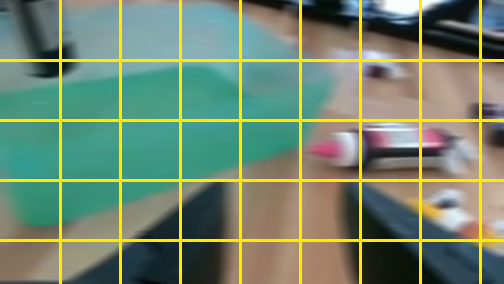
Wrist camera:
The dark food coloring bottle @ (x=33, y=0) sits 27.6 cm from the camera.
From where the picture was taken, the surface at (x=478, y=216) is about 35.7 cm away.
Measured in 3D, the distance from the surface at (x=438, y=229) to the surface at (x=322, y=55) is 52.4 cm.
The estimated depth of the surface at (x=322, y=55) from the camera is 58.1 cm.
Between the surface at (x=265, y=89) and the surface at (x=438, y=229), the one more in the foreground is the surface at (x=438, y=229).
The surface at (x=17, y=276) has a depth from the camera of 24.0 cm.
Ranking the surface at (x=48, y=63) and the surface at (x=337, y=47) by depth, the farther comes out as the surface at (x=337, y=47).
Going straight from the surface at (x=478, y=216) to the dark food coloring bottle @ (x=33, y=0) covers 36.2 cm.
